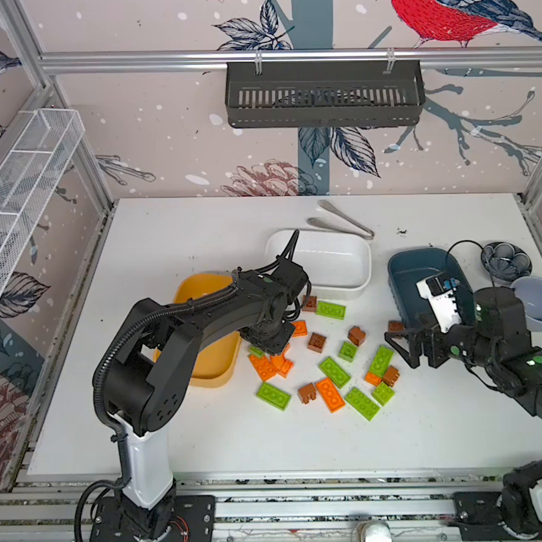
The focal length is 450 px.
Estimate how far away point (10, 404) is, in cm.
87.4
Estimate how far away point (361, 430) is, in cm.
84.9
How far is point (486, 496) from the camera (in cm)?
76.1
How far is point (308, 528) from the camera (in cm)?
73.8
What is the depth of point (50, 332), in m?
1.023
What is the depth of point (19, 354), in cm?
91.1
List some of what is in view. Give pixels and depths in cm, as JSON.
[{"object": "metal tongs", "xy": [337, 219], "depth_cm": 121.4}, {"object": "white wire mesh shelf", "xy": [3, 205], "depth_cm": 80.6}, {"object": "round silver button", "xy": [375, 538], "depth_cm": 63.5}]
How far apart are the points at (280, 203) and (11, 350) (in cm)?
73.2
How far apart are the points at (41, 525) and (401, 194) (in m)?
1.087
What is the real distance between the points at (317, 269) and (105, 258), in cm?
53.9
